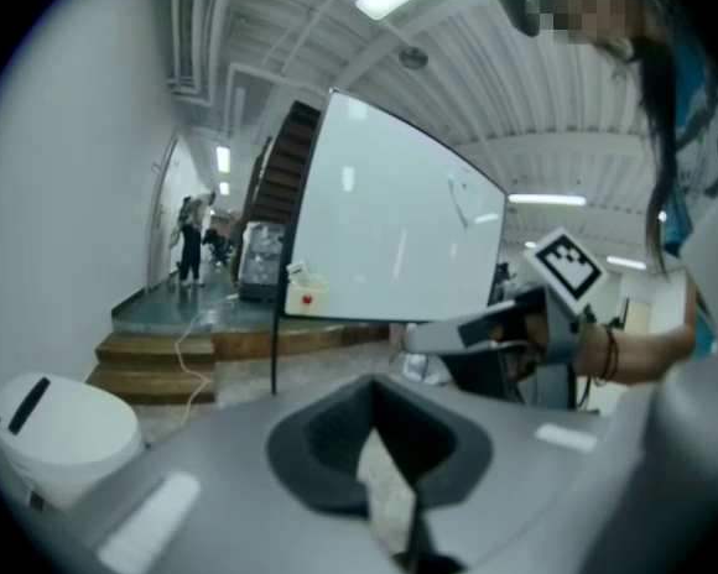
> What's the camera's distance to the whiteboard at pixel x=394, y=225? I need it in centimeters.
72.2
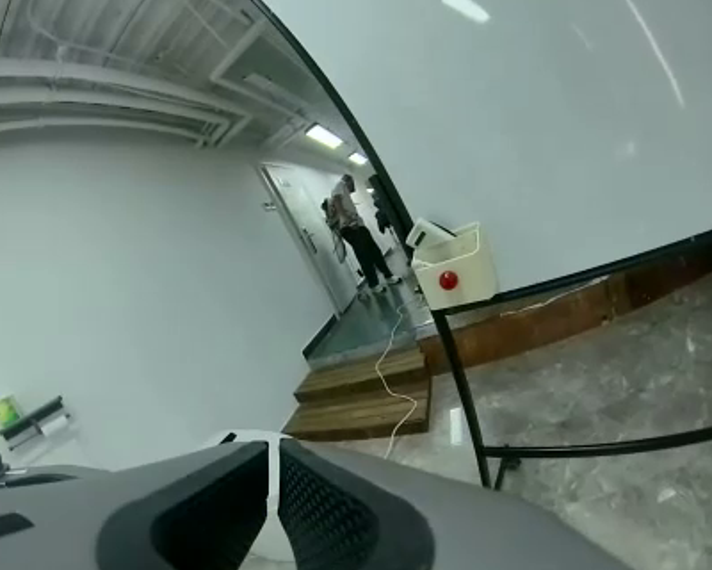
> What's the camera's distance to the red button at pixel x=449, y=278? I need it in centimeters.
44.9
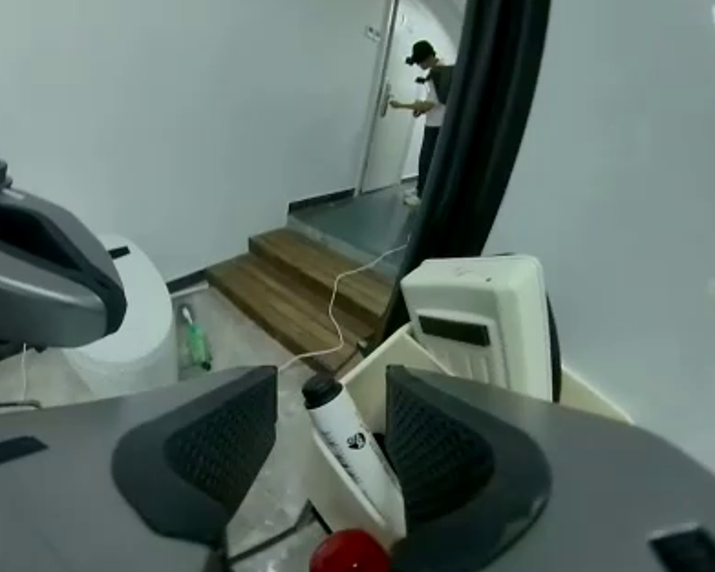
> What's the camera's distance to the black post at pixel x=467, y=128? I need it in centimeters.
12.6
